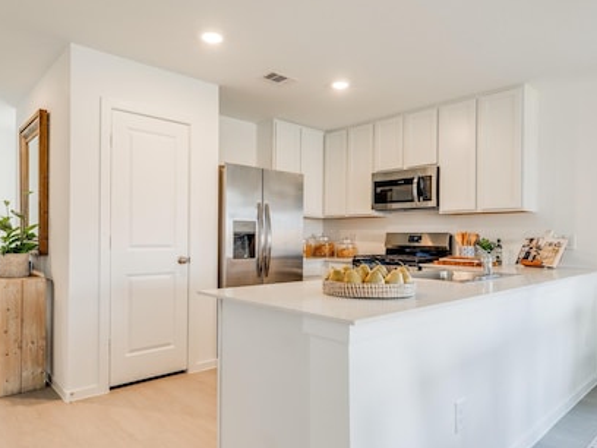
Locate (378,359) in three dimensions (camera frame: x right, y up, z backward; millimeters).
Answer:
(250, -429, -1368)

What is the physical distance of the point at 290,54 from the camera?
3.14 metres

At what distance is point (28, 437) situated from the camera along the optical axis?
230 cm

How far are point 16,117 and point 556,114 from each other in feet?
17.1

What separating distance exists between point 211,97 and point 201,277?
4.95 ft

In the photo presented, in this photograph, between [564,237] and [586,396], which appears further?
[564,237]

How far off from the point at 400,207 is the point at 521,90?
1436 mm

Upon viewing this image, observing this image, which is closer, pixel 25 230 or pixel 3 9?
pixel 3 9

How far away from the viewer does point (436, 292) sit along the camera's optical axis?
1858 millimetres

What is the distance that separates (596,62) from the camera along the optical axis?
10.8 feet

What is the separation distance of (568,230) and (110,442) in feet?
12.3

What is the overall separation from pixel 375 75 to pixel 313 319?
105 inches

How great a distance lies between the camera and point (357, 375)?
1.29m

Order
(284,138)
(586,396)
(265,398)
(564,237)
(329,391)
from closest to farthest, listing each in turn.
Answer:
(329,391)
(265,398)
(586,396)
(564,237)
(284,138)

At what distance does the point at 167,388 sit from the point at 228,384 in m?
1.59

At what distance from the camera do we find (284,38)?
290 cm

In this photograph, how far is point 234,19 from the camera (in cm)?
265

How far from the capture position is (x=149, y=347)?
328 centimetres

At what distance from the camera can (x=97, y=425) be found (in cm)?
248

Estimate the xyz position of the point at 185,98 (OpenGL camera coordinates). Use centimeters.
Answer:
(-91, 99, -355)

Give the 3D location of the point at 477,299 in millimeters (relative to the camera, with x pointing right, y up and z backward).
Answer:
(726, -310, -1786)

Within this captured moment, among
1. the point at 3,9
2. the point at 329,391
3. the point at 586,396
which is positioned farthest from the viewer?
the point at 586,396
